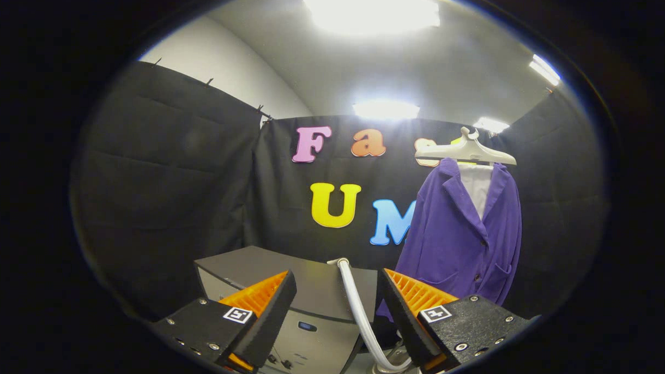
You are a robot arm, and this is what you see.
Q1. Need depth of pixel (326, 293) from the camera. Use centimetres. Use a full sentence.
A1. The camera sees pixel (326, 293) at a depth of 37.1 centimetres.

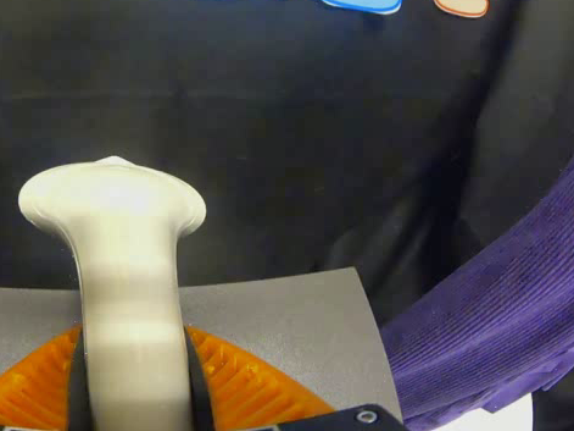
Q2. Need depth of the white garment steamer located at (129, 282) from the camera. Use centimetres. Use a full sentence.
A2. The camera sees the white garment steamer located at (129, 282) at a depth of 12.9 centimetres.

